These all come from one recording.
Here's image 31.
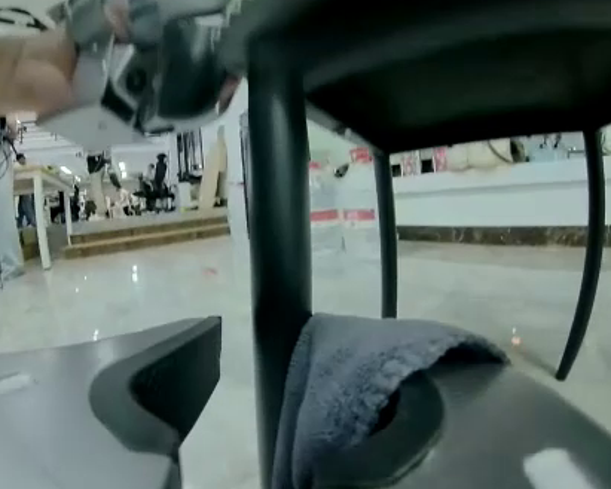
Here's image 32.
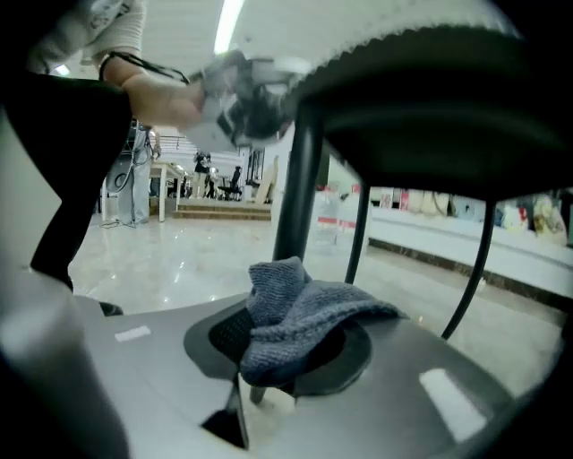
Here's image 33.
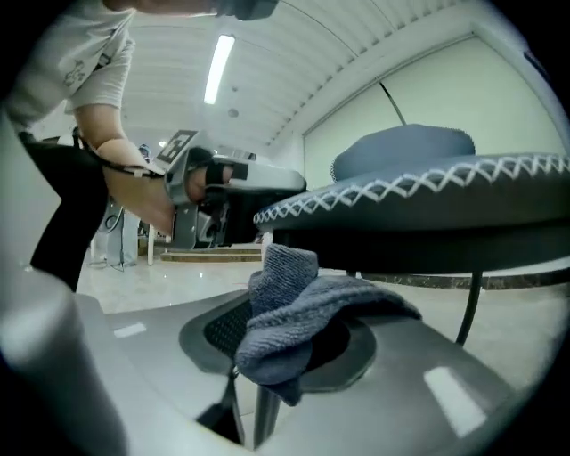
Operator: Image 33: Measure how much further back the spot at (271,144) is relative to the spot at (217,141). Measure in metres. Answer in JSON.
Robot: {"result_m": 0.58}
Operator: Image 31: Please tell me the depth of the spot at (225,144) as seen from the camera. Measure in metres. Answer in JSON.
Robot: {"result_m": 3.12}
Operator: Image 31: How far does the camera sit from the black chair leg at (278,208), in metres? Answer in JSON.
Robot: {"result_m": 0.09}
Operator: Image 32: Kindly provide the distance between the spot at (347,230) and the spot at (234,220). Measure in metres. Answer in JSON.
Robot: {"result_m": 1.69}
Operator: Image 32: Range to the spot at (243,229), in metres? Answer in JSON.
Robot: {"result_m": 1.51}
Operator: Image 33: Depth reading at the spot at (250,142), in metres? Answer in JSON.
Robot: {"result_m": 3.25}
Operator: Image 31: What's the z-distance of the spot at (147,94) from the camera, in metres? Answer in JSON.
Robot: {"result_m": 0.10}
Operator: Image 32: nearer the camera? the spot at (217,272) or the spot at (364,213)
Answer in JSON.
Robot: {"result": "spot at (364,213)"}
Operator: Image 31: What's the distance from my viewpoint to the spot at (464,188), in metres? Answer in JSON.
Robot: {"result_m": 1.09}
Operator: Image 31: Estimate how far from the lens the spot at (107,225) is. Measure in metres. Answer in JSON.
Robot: {"result_m": 1.74}
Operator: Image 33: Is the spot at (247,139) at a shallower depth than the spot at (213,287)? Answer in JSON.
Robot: {"result": false}
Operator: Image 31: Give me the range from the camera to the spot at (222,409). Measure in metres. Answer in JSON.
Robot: {"result_m": 0.32}
